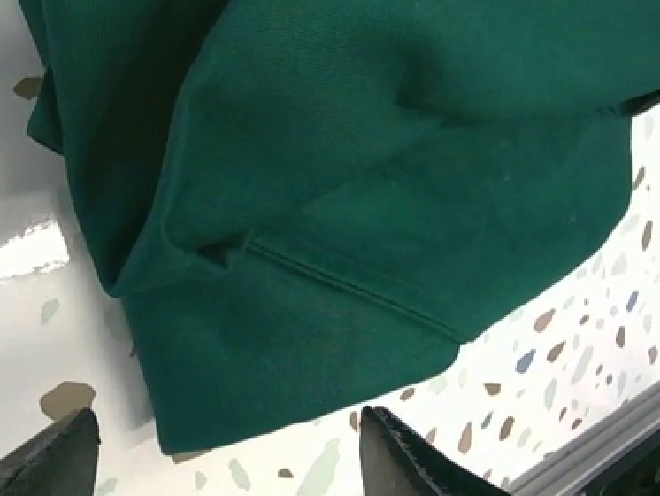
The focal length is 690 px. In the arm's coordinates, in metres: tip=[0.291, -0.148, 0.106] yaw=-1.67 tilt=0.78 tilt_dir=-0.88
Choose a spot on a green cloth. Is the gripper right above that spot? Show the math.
Green cloth: at (340, 96)
Going straight down, the gripper lands at: (67, 298)
Gap right in the image ~ 0.054 m
Gap up in the image ~ 0.064 m
Image right, in the arm's axes = (cos(yaw), sin(yaw)) = (cos(-1.67), sin(-1.67)) = (-0.099, -0.995)
Image up, in the arm's axes = (-sin(yaw), cos(yaw)) = (0.995, -0.099)
Move = gap right * image right + gap up * image up = 0.054 * (-0.099, -0.995) + 0.064 * (0.995, -0.099) = (0.058, -0.060) m
New position = tip + move = (0.291, -0.148) + (0.058, -0.060) = (0.349, -0.208) m
Distance to move = sqrt(0.058**2 + (-0.060)**2) = 0.083 m
Lined up (within 0.02 m)? 0.083 >= 0.02, so no
